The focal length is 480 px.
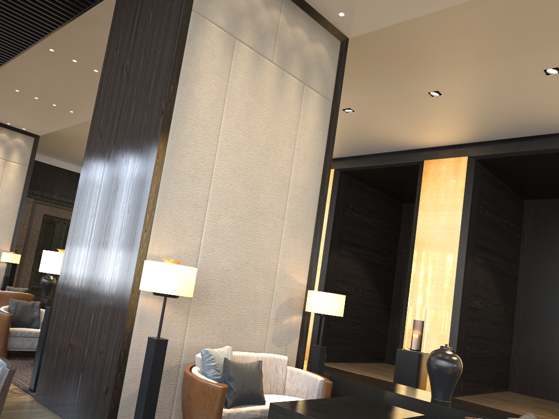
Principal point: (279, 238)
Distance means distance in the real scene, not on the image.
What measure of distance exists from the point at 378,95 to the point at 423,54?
1.33 metres

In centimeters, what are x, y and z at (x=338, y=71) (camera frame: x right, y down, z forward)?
(65, -185, 535)

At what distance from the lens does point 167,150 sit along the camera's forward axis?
376 centimetres

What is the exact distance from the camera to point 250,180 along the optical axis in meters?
4.41

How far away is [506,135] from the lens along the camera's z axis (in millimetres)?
7977

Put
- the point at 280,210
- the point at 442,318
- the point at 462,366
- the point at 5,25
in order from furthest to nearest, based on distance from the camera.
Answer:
1. the point at 442,318
2. the point at 5,25
3. the point at 280,210
4. the point at 462,366

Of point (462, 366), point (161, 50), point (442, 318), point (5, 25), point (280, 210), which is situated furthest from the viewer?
point (442, 318)

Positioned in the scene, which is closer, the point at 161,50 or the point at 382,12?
the point at 161,50

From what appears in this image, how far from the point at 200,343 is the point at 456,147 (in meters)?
6.63

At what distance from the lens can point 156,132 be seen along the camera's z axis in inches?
146

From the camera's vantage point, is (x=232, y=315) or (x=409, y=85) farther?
(x=409, y=85)

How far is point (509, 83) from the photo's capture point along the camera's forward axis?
6.30 meters

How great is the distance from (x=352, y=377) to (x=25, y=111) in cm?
863

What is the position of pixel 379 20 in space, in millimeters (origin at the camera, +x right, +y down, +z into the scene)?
(1035, -2262, 5019)

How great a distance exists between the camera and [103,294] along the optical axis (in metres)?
3.79

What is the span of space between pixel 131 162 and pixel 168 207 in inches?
19.9

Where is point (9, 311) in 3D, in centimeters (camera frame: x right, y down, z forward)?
(-343, 93, 614)

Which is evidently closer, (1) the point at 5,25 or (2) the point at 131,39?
(2) the point at 131,39

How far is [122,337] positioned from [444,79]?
5282 millimetres

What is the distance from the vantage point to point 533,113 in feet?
23.1

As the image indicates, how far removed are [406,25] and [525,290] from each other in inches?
279

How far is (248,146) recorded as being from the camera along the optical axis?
14.4ft

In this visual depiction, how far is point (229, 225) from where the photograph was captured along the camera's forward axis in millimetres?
4238
